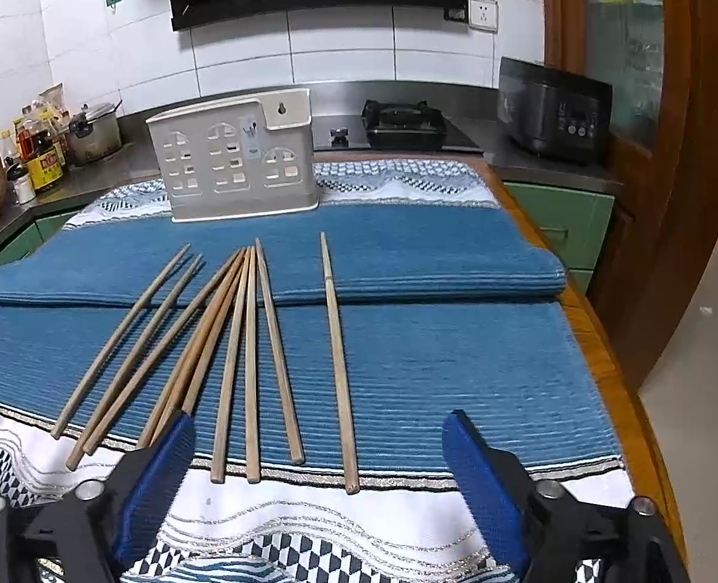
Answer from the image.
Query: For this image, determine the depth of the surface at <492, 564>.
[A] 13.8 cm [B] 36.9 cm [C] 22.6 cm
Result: A
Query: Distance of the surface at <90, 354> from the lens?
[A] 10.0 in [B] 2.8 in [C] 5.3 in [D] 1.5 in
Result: A
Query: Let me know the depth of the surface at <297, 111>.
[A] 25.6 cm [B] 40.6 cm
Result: B
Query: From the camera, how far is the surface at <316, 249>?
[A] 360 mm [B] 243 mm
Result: A
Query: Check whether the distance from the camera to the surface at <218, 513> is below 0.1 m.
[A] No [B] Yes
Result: A
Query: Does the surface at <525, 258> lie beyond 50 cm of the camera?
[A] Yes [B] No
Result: B
